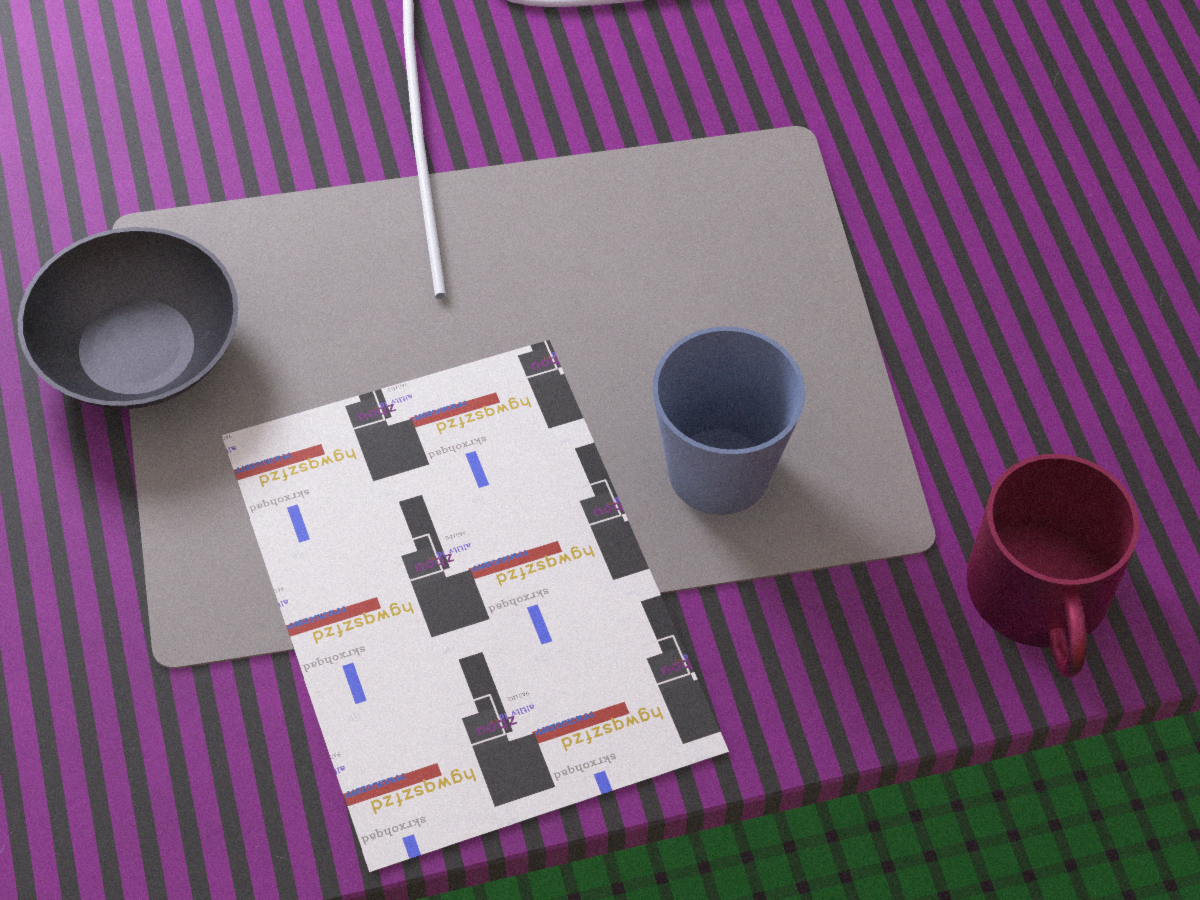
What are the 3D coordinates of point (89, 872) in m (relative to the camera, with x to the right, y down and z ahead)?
(-0.276, 0.228, 1.263)

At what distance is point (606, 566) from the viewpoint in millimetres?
1368

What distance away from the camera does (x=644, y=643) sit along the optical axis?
1342 mm

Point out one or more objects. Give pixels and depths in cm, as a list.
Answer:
- bowl (128, 317): 145.0 cm
- mug (1052, 539): 138.2 cm

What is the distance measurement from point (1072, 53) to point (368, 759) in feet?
2.279

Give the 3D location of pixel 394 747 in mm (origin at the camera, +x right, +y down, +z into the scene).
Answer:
(-115, 166, 1304)

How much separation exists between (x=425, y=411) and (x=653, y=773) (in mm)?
274

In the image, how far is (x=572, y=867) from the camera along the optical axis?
7.275ft

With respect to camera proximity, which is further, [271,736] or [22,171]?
[22,171]

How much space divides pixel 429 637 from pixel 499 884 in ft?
3.010

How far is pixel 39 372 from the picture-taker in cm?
138.6

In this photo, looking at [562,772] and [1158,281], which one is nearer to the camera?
[562,772]

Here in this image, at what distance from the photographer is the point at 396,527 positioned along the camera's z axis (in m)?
1.379

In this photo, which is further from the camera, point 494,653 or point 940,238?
point 940,238

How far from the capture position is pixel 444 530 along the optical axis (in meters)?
1.379

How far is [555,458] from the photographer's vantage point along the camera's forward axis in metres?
1.407

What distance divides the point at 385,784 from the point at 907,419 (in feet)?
1.289

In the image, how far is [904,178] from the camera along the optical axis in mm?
1530
